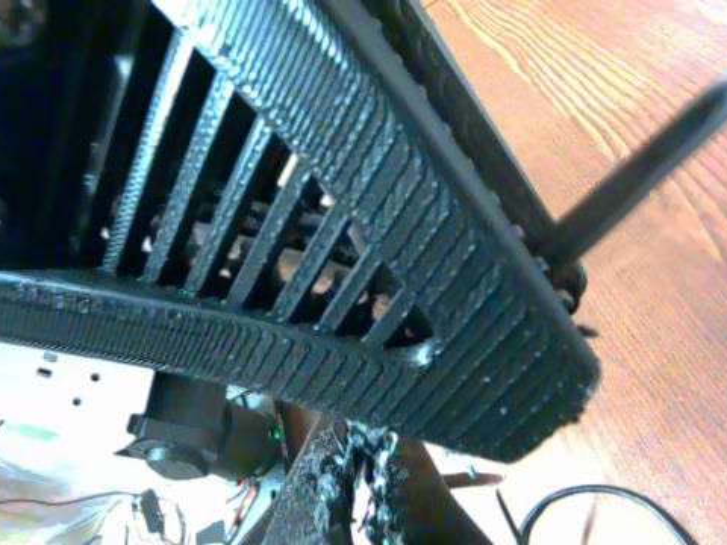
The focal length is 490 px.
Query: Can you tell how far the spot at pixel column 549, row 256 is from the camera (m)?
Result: 0.065 m
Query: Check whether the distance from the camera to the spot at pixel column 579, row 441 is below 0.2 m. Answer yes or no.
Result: no
